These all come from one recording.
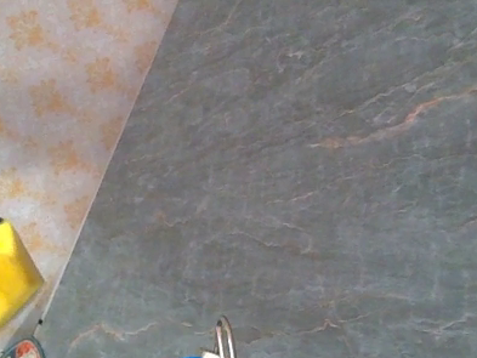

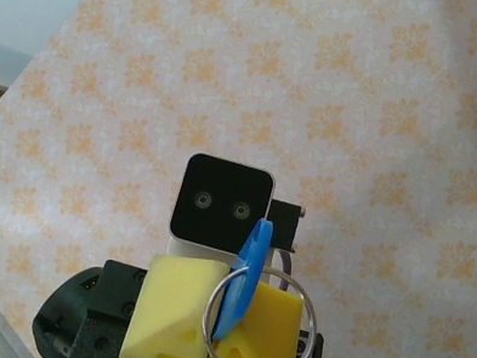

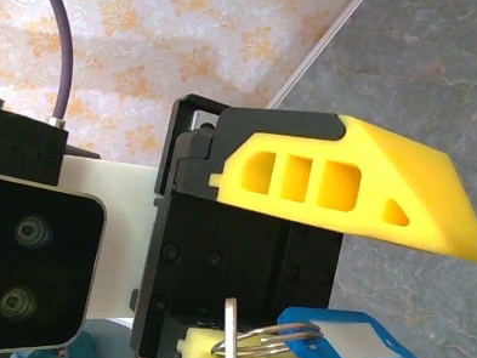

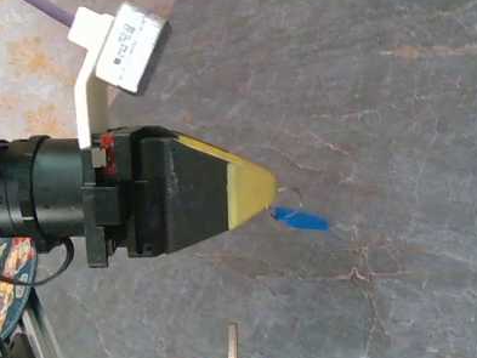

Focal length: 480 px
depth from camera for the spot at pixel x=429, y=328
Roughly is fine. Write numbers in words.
twenty-five centimetres
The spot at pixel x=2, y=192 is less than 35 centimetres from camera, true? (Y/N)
Y
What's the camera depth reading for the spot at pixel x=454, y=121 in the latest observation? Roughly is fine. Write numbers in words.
twenty-nine centimetres
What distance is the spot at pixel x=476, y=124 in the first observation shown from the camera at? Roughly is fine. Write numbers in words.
thirty-five centimetres
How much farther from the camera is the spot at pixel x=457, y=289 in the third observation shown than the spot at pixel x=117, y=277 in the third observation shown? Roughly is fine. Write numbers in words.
twenty-four centimetres
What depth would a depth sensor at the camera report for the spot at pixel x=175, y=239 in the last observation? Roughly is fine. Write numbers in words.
twenty-five centimetres
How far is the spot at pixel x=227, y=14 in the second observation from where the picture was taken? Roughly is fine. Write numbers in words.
sixty-nine centimetres
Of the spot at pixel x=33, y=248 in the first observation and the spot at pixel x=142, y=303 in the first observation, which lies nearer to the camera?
the spot at pixel x=142, y=303 in the first observation
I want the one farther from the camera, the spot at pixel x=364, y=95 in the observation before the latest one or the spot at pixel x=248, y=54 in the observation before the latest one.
the spot at pixel x=248, y=54 in the observation before the latest one
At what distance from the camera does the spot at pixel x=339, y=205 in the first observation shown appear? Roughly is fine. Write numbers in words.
forty-one centimetres
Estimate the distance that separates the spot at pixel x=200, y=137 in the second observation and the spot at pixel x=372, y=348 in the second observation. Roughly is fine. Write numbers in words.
thirty-seven centimetres
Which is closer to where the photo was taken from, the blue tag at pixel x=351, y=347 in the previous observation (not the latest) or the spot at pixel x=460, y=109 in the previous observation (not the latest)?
the blue tag at pixel x=351, y=347 in the previous observation (not the latest)
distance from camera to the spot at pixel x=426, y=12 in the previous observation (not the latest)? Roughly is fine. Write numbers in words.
fifty-three centimetres
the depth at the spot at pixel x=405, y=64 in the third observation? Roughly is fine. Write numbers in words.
fifty-three centimetres
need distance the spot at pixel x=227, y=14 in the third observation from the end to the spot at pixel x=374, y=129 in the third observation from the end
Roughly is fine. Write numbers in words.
twenty-six centimetres
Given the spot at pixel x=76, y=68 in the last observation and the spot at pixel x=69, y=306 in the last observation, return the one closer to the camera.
the spot at pixel x=69, y=306 in the last observation
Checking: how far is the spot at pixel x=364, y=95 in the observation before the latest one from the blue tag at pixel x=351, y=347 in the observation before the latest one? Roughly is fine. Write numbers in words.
forty-eight centimetres
